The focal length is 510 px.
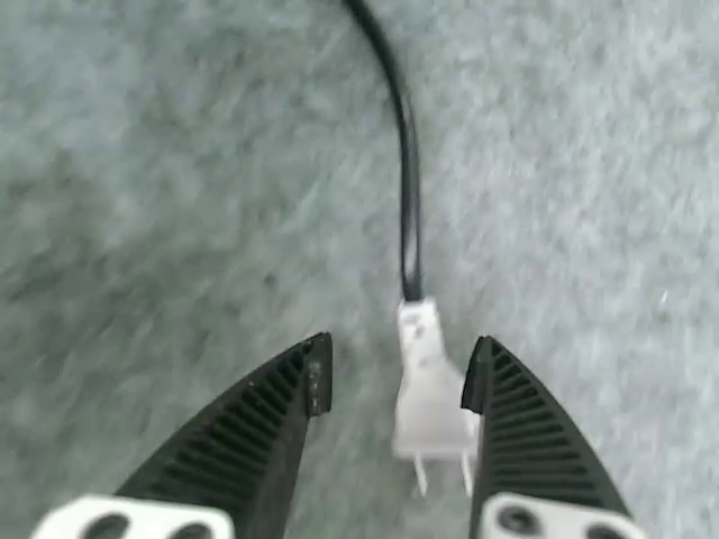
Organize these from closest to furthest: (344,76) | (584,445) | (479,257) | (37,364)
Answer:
1. (584,445)
2. (37,364)
3. (344,76)
4. (479,257)

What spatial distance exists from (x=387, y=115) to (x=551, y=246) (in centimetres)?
7.9

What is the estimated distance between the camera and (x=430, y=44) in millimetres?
163

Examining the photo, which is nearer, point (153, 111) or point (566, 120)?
point (153, 111)

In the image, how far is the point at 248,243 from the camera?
0.142 metres

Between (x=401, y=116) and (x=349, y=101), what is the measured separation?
1.7 centimetres

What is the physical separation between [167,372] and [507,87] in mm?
142

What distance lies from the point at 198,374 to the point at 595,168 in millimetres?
157

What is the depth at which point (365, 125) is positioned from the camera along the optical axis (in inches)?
6.08

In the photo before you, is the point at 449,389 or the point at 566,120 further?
the point at 566,120

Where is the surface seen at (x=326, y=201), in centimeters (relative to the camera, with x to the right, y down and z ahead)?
(-0.8, -1.8, 15.0)

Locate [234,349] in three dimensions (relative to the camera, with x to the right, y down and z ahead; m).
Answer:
(-0.034, 0.024, 0.143)

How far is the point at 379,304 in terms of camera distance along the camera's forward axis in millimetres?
160

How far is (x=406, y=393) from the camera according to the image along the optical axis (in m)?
0.158

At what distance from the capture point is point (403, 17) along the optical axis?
6.25 inches

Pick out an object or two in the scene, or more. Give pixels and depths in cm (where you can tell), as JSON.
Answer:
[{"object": "grey carpet", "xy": [170, 168], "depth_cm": 13.2}, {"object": "black cord", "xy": [407, 168]}]

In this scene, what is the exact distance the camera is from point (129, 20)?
12.6 cm

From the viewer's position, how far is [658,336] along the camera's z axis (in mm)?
210
